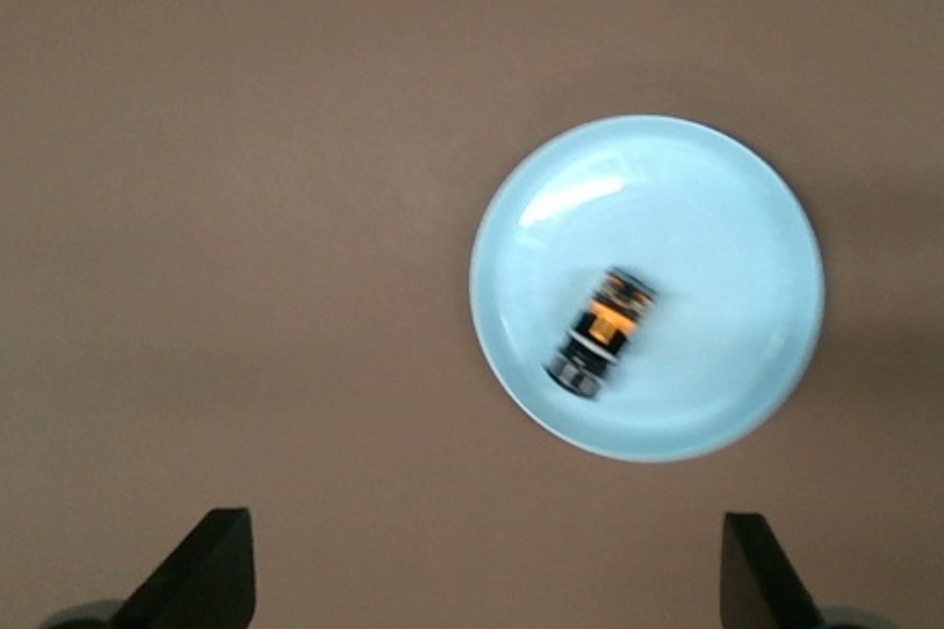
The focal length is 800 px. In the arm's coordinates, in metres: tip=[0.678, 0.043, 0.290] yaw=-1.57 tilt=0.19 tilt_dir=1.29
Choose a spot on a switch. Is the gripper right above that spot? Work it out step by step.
Switch: pixel (601, 329)
Spot straight below the gripper: (606, 355)
Error right in the picture ≈ -0.002 m
Error up in the picture ≈ 0.014 m
Picture right, in the arm's axes = (cos(yaw), sin(yaw)) = (cos(-1.57), sin(-1.57)) = (0.001, -1.000)
Picture up, in the arm's axes = (-sin(yaw), cos(yaw)) = (1.000, 0.001)
Move = error right · picture right + error up · picture up = -0.002 · (0.001, -1.000) + 0.014 · (1.000, 0.001) = (0.014, 0.002) m
Target = tip + move = (0.678, 0.043) + (0.014, 0.002) = (0.692, 0.045) m
Length of the move = √(0.014² + 0.002²) = 0.014 m
Lined up (within 0.02 m)? 0.014 < 0.02, so yes
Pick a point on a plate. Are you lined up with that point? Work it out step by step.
Plate: pixel (727, 227)
Spot straight below the gripper: (606, 355)
Error right in the picture ≈ 0.064 m
Error up in the picture ≈ 0.065 m
Picture right, in the arm's axes = (cos(yaw), sin(yaw)) = (cos(-1.57), sin(-1.57)) = (0.001, -1.000)
Picture up, in the arm's axes = (-sin(yaw), cos(yaw)) = (1.000, 0.001)
Move = error right · picture right + error up · picture up = 0.064 · (0.001, -1.000) + 0.065 · (1.000, 0.001) = (0.065, -0.064) m
Target = tip + move = (0.678, 0.043) + (0.065, -0.064) = (0.743, -0.021) m
Length of the move = √(0.065² + (-0.064)²) = 0.091 m
Lined up (within 0.02 m)? 0.091 ≥ 0.02, so no
